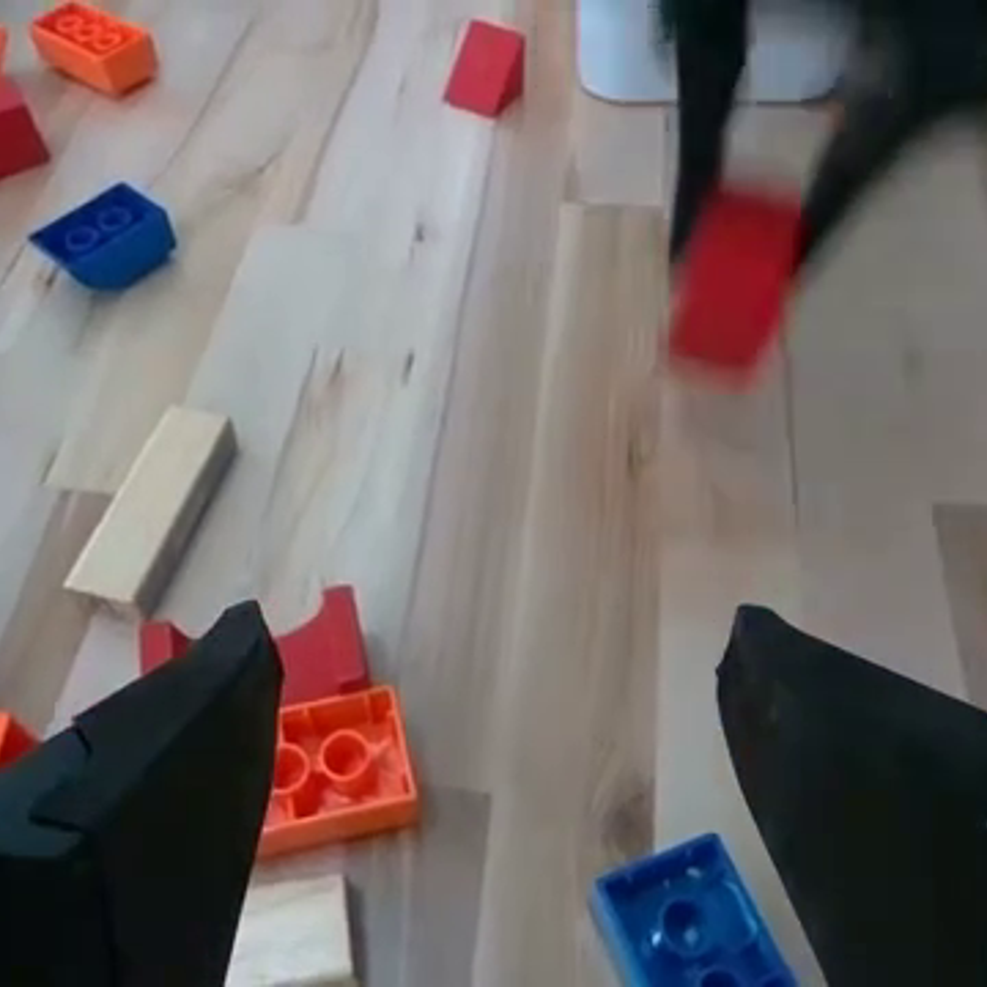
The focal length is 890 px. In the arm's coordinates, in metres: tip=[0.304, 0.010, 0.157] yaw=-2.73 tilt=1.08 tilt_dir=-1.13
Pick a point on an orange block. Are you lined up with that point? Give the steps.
Orange block: pixel (341, 771)
Spot straight below the gripper: (490, 967)
Offset right in the picture: about -0.037 m
Offset up in the picture: about 0.046 m
Picture right, in the arm's axes = (cos(yaw), sin(yaw)) = (cos(-2.73), sin(-2.73)) = (-0.916, -0.400)
Picture up, in the arm's axes = (-sin(yaw), cos(yaw)) = (0.400, -0.916)
Move = offset right * picture right + offset up * picture up = -0.037 * (-0.916, -0.400) + 0.046 * (0.400, -0.916) = (0.052, -0.027) m
Target = tip + move = (0.304, 0.010) + (0.052, -0.027) = (0.356, -0.017) m
Distance to move = sqrt(0.052^2 + (-0.027)^2) = 0.059 m
Lined up (within 0.02 m)? 0.059 >= 0.02, so no
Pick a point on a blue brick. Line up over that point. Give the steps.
Blue brick: pixel (111, 237)
Spot straight below the gripper: (490, 967)
Offset right in the picture: about -0.140 m
Offset up in the picture: about 0.262 m
Picture right, in the arm's axes = (cos(yaw), sin(yaw)) = (cos(-2.73), sin(-2.73)) = (-0.916, -0.400)
Picture up, in the arm's axes = (-sin(yaw), cos(yaw)) = (0.400, -0.916)
Move = offset right * picture right + offset up * picture up = -0.140 * (-0.916, -0.400) + 0.262 * (0.400, -0.916) = (0.233, -0.184) m
Target = tip + move = (0.304, 0.010) + (0.233, -0.184) = (0.537, -0.174) m
Distance to move = sqrt(0.233^2 + (-0.184)^2) = 0.297 m
Lined up before moving (within 0.02 m)? 0.297 >= 0.02, so no
